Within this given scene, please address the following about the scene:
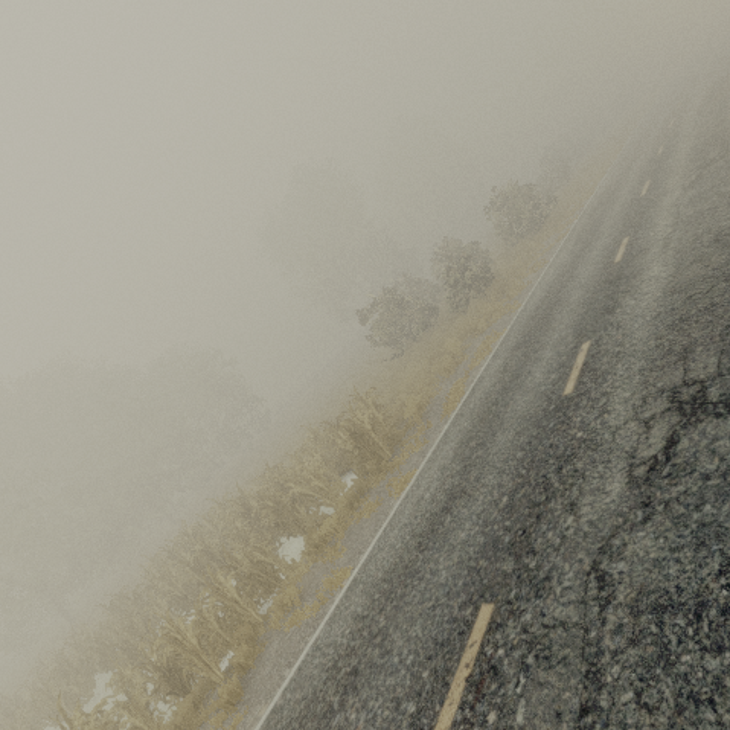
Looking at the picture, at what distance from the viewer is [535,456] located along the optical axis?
7177 mm

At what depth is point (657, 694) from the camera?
339 cm

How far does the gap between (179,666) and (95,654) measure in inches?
320

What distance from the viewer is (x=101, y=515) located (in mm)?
34067

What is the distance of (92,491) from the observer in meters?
34.6

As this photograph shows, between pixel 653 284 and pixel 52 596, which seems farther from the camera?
pixel 52 596

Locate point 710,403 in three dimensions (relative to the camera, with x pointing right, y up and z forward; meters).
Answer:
(3.82, -0.43, 5.56)

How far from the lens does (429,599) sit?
610cm

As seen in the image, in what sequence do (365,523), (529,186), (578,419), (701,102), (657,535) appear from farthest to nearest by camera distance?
(529,186) → (701,102) → (365,523) → (578,419) → (657,535)

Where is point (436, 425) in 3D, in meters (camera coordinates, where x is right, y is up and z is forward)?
(1.84, -1.59, 12.70)

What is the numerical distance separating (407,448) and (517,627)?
25.9 feet

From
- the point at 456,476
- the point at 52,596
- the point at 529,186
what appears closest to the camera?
the point at 456,476

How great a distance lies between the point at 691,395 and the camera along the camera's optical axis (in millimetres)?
5900

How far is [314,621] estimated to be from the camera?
331 inches

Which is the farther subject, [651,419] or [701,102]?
[701,102]

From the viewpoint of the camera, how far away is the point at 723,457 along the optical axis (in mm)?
4777

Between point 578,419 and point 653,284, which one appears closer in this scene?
point 578,419

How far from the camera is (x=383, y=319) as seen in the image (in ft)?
84.1
